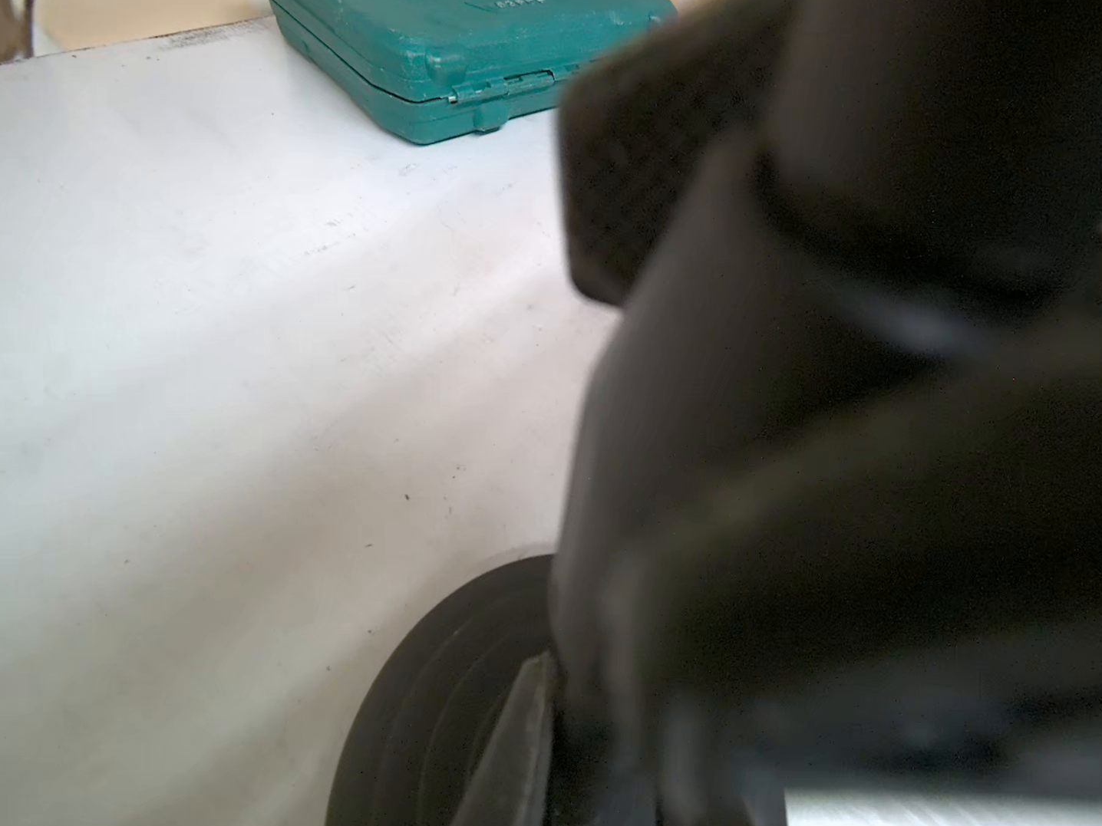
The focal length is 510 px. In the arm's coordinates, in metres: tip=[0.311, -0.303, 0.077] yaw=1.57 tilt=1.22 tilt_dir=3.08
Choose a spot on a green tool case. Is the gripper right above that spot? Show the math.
Green tool case: pixel (451, 36)
Spot straight below the gripper: (569, 756)
Gap right in the image ~ -0.087 m
Gap up in the image ~ 0.310 m
Image right, in the arm's axes = (cos(yaw), sin(yaw)) = (cos(1.57), sin(1.57)) = (0.001, 1.000)
Image up, in the arm's axes = (-sin(yaw), cos(yaw)) = (-1.000, 0.001)
Move = gap right * image right + gap up * image up = -0.087 * (0.001, 1.000) + 0.310 * (-1.000, 0.001) = (-0.310, -0.087) m
New position = tip + move = (0.311, -0.303) + (-0.310, -0.087) = (0.001, -0.390) m
Length of the move = sqrt((-0.310)**2 + (-0.087)**2) = 0.322 m
Lined up (within 0.02 m)? 0.322 >= 0.02, so no
